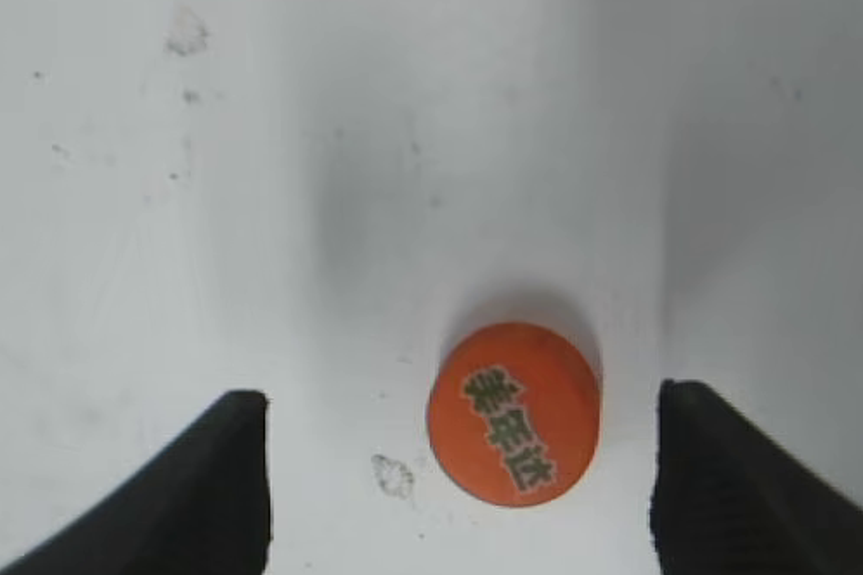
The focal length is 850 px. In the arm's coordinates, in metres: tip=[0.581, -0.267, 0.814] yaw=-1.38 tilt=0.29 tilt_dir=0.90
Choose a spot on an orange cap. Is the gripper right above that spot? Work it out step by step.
Orange cap: pixel (515, 392)
Spot straight below the gripper: (480, 411)
Gap right in the picture ≈ 0.006 m
Gap up in the picture ≈ 0.004 m
Picture right, in the arm's axes = (cos(yaw), sin(yaw)) = (cos(-1.38), sin(-1.38)) = (0.190, -0.982)
Picture up, in the arm's axes = (-sin(yaw), cos(yaw)) = (0.982, 0.190)
Move = gap right * picture right + gap up * picture up = 0.006 * (0.190, -0.982) + 0.004 * (0.982, 0.190) = (0.005, -0.005) m
Goal = tip + move = (0.581, -0.267) + (0.005, -0.005) = (0.586, -0.272) m
Distance to move = sqrt(0.005^2 + (-0.005)^2) = 0.007 m
Lined up (within 0.02 m)? 0.007 < 0.02, so yes
